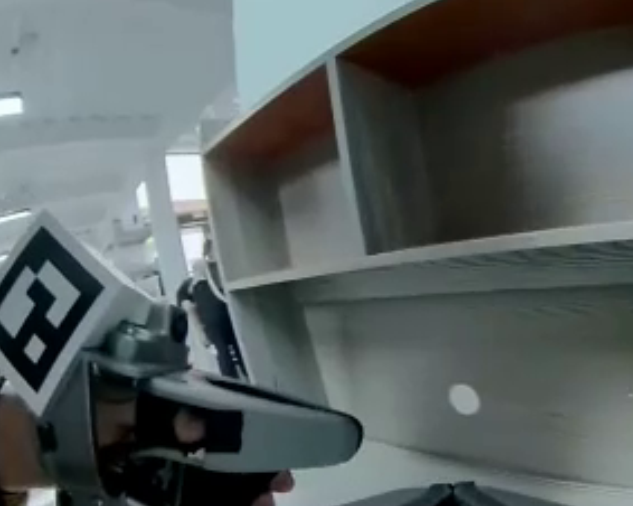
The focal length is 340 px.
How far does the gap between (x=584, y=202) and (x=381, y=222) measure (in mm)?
216

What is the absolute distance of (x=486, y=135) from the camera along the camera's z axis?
1.149 ft

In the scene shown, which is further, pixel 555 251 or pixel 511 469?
pixel 511 469

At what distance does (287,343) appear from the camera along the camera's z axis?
61.6 cm

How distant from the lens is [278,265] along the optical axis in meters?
0.633

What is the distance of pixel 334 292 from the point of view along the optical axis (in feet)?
1.834

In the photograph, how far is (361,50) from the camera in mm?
326

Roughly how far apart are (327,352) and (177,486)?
476 millimetres

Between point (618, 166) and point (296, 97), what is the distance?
37.0cm

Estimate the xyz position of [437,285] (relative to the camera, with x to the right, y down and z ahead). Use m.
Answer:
(0.149, 0.039, 0.406)

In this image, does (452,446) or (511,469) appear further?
(452,446)

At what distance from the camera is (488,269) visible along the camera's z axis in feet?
1.138

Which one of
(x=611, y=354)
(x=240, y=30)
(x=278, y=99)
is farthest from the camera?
(x=240, y=30)

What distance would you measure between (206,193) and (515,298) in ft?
1.574

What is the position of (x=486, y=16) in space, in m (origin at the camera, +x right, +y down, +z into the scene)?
(0.132, -0.225, 0.260)

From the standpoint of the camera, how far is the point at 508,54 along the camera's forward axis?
12.49 inches

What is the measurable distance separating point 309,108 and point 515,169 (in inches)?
10.80

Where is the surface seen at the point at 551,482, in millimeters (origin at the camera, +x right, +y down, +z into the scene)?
(287, 304, 301)

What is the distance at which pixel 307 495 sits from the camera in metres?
0.469

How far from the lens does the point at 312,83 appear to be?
39.0 centimetres

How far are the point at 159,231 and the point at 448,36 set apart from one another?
4.035 metres

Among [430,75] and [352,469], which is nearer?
[430,75]

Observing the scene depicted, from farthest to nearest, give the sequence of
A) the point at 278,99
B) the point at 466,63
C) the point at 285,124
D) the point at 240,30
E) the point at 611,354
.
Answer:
1. the point at 240,30
2. the point at 285,124
3. the point at 278,99
4. the point at 466,63
5. the point at 611,354
